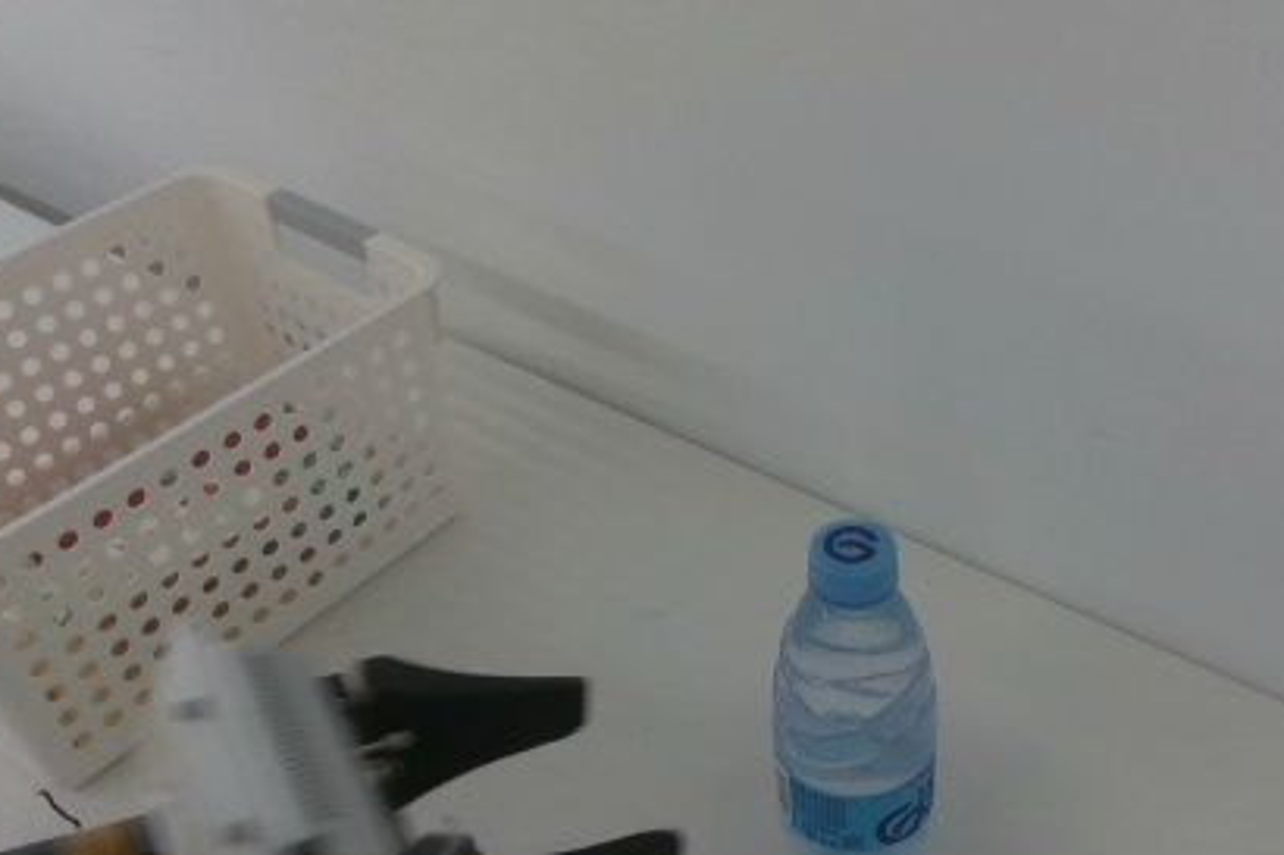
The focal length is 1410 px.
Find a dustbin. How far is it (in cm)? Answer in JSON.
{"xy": [136, 471], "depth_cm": 55.3}
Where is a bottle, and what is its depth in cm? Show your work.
Pixel: (856, 718)
Endpoints: (775, 687), (934, 687)
Span in the image = 934 − 775 = 159 px
Physical span ≈ 5.9 cm
Depth = focal length × physical span ÷ span in the image = 1410 × 5.9 ÷ 159 = 52.3 cm
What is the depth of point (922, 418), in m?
0.682
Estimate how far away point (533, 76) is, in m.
0.683
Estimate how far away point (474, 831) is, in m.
0.597
